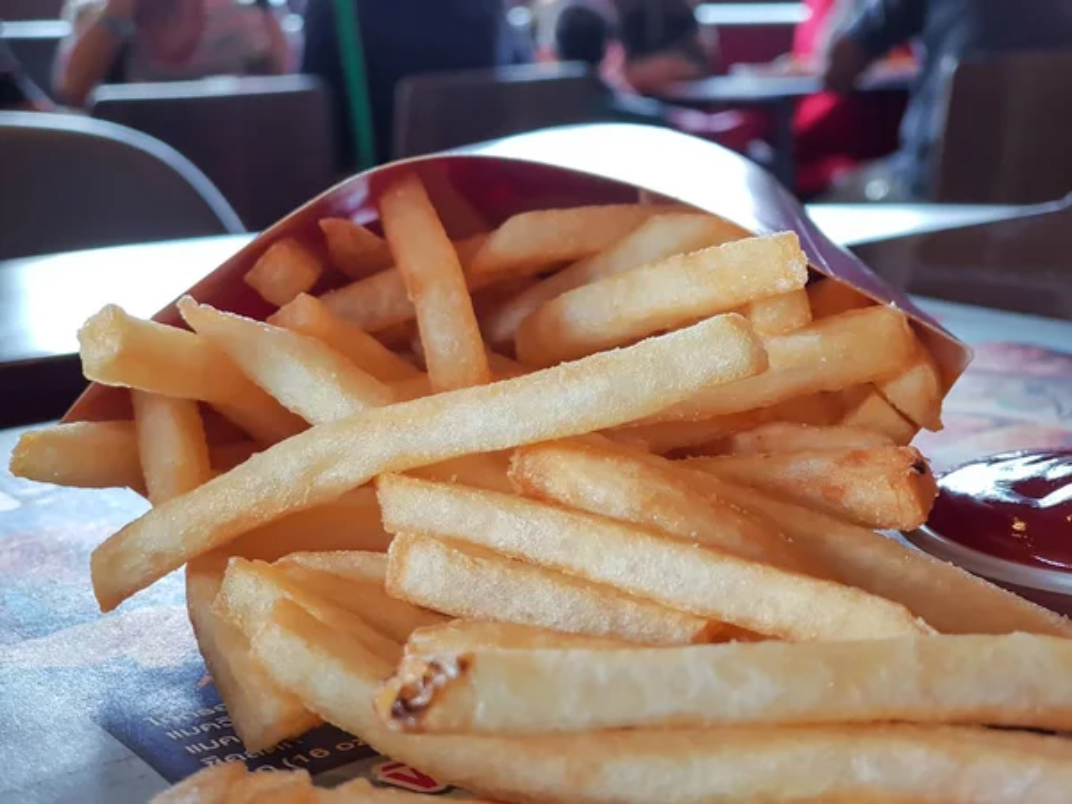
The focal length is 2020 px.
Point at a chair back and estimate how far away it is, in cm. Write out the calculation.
Location: (238, 134)
Opposite edges: (97, 90), (335, 165)
Apparent size = √((335 − 97)² + (165 − 90)²) = 250 px
True size ≈ 41.0 cm
Distance from the camera = focal length × true size ÷ apparent size = 2020 × 41.0 ÷ 250 = 331.3 cm
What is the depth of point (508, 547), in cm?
105.8
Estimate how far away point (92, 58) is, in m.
4.513
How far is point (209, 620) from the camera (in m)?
1.110
